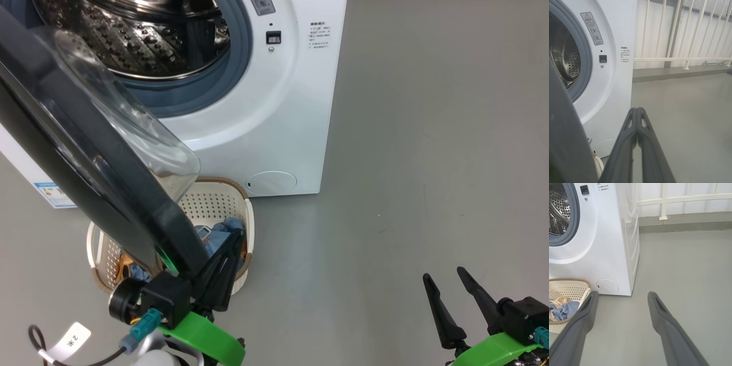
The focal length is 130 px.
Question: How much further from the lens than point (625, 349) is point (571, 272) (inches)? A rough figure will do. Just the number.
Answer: 4

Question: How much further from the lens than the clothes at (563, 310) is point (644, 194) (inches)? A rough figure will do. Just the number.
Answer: 23

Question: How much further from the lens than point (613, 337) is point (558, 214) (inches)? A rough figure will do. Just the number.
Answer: 5

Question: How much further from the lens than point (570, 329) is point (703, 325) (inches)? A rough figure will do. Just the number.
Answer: 17

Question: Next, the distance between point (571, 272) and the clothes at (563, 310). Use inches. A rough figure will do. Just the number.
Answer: 6

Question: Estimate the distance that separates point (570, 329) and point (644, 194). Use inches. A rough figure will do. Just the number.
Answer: 48

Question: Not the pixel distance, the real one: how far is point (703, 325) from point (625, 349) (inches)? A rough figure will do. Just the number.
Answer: 12

